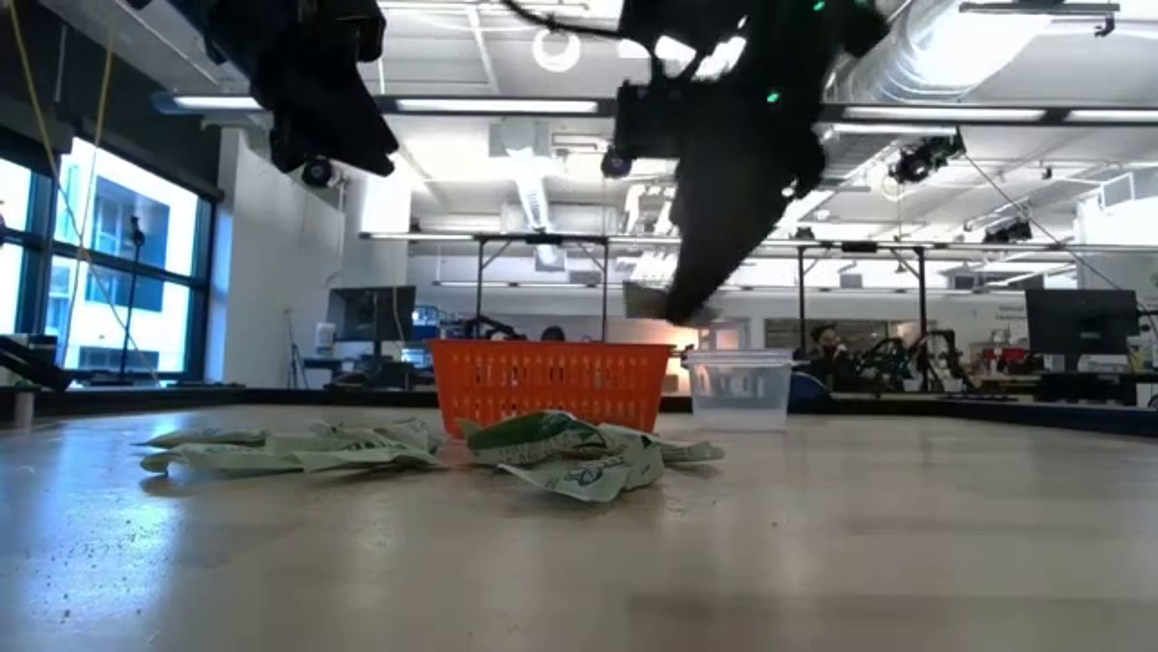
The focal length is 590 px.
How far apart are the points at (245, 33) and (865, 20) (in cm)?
38.8
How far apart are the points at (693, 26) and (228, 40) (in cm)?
30.3
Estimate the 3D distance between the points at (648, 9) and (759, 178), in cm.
12.2
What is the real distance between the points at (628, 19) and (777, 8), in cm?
8.6
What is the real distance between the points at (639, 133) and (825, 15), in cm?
12.2
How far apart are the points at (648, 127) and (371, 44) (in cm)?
25.5
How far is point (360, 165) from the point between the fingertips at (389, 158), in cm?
2.7
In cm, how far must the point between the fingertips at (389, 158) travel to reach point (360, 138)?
3.7
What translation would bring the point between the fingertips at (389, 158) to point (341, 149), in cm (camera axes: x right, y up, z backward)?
-3.8, 0.9, -0.8
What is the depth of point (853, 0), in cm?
34.0
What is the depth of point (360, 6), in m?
0.426
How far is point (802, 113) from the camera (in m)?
0.338
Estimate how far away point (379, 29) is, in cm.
45.0
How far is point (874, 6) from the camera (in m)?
0.344
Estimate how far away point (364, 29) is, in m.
0.443
